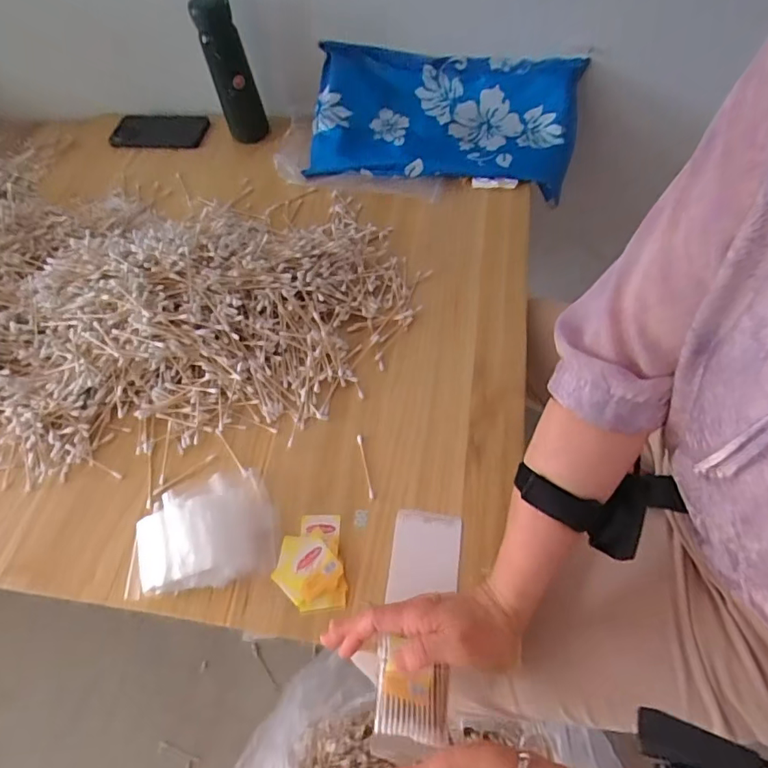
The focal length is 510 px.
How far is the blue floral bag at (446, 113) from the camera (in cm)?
61.7
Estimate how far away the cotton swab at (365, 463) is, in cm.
51.2
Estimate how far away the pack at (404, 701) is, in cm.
40.0
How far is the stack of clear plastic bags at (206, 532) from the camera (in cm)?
47.5
